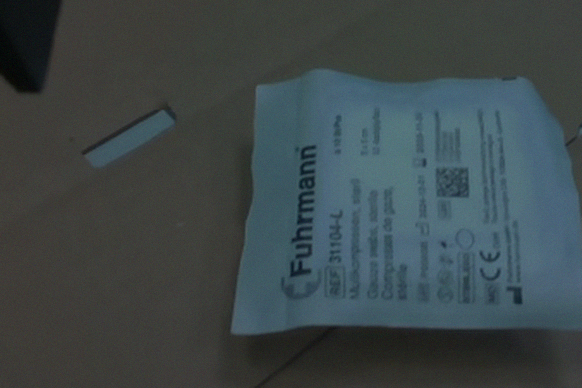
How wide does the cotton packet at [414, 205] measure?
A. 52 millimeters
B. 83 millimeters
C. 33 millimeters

B

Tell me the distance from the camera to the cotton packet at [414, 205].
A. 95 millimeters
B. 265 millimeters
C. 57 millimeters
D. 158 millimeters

B

